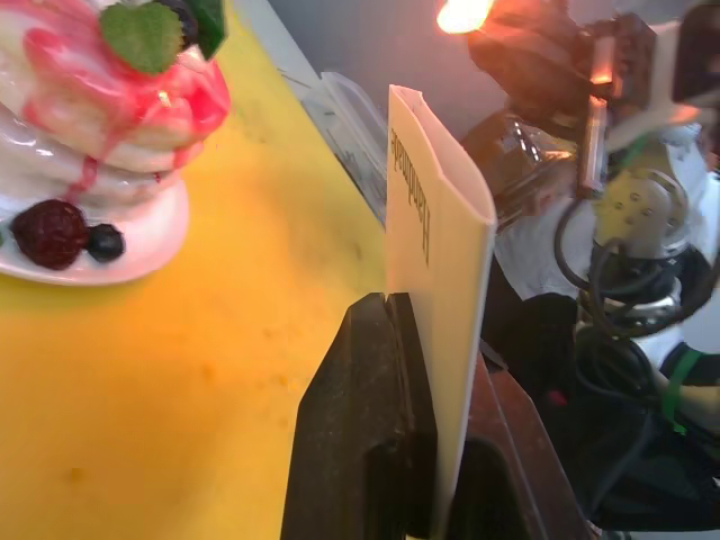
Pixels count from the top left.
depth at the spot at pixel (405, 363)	6.6 cm
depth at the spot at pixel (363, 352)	6.9 cm
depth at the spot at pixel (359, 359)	6.8 cm
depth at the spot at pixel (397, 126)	9.3 cm
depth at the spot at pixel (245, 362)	19.8 cm
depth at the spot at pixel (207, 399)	17.0 cm
